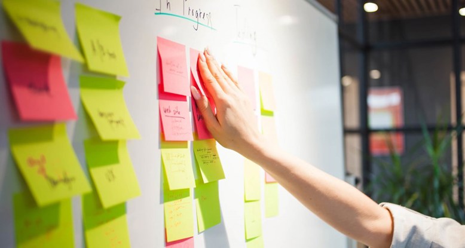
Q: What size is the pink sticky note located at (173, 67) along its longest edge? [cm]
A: Roughly 7.0 cm.
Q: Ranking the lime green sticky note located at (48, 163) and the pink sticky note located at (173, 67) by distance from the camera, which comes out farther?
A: The pink sticky note, I'd say.
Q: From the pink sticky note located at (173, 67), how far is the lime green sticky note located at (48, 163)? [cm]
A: I get 23.0 cm.
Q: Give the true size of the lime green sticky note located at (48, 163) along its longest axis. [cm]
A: Maybe 8.2 cm.
